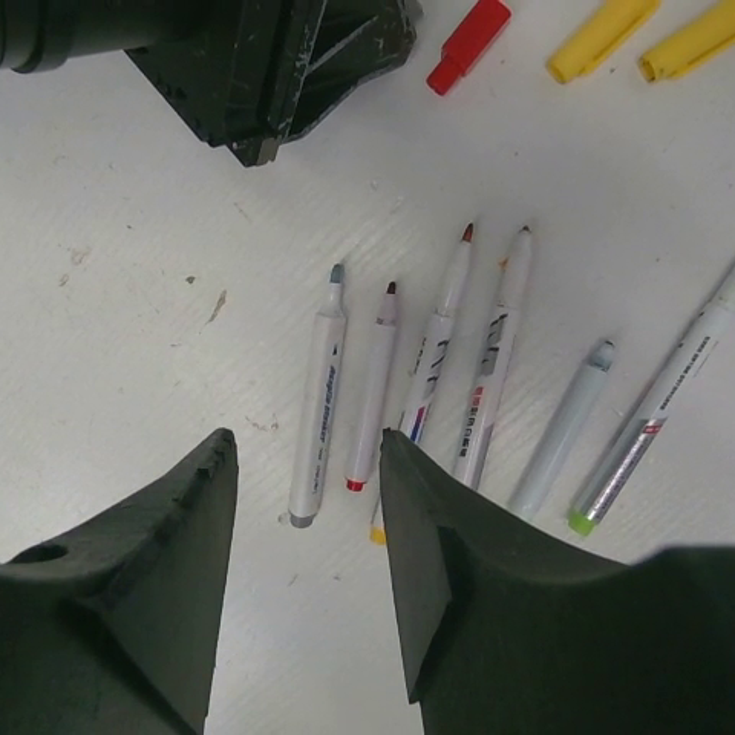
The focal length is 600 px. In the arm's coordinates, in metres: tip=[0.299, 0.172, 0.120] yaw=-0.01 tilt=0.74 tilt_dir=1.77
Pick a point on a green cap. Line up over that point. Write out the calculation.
Green cap: at (579, 521)
Going straight down, the gripper lands at: (357, 374)
Offset right in the image ≈ 0.091 m
Offset up in the image ≈ -0.056 m
Image right, in the arm's axes = (cos(yaw), sin(yaw)) = (cos(-0.01), sin(-0.01)) = (1.000, -0.010)
Image up, in the arm's axes = (-sin(yaw), cos(yaw)) = (0.010, 1.000)
Move = offset right * image right + offset up * image up = 0.091 * (1.000, -0.010) + (-0.056) * (0.010, 1.000) = (0.090, -0.057) m
Target = tip + move = (0.299, 0.172) + (0.090, -0.057) = (0.389, 0.115) m
Length of the move = sqrt(0.090^2 + (-0.057)^2) = 0.107 m
Lined up before moving (within 0.02 m)? 0.107 >= 0.02, so no
